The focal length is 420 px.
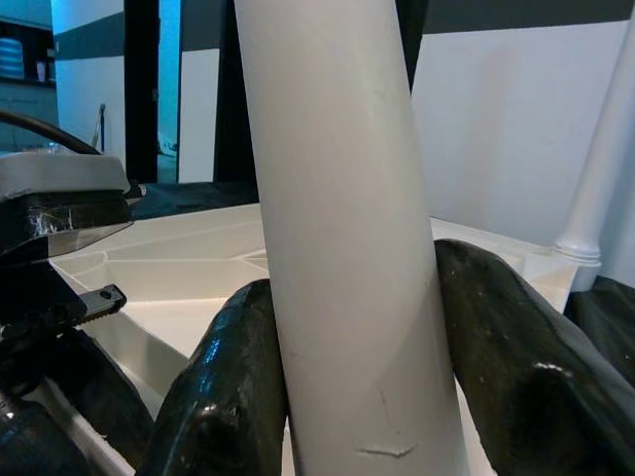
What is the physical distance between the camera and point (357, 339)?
0.237 ft

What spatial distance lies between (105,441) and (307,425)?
0.316ft

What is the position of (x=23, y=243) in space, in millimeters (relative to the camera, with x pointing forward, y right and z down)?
(116, -82, 1)

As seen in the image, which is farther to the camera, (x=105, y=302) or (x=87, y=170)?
(x=105, y=302)

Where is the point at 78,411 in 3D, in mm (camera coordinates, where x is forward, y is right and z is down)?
(142, -81, 59)

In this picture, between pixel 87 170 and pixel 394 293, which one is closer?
pixel 394 293

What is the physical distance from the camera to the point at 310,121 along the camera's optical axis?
7.4 cm

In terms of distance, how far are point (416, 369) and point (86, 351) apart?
135 mm

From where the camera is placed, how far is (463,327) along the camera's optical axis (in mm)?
72

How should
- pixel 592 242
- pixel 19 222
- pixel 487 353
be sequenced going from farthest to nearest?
pixel 592 242 → pixel 19 222 → pixel 487 353

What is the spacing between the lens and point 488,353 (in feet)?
0.206

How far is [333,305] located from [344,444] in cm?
2.5

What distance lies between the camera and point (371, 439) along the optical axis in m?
0.073

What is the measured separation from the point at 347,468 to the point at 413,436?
13 mm

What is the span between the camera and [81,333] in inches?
6.41

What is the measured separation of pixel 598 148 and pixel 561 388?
1.788ft

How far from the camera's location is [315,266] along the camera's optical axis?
0.241ft

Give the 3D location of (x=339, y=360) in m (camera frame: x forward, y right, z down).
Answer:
(0.073, 0.004, 0.021)

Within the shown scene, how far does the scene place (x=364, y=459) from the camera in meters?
0.073

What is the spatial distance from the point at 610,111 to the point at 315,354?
0.556 meters

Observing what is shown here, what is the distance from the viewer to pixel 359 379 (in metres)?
0.073

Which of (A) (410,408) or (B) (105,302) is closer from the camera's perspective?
(A) (410,408)

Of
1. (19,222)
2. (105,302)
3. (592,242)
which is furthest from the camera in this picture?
(592,242)
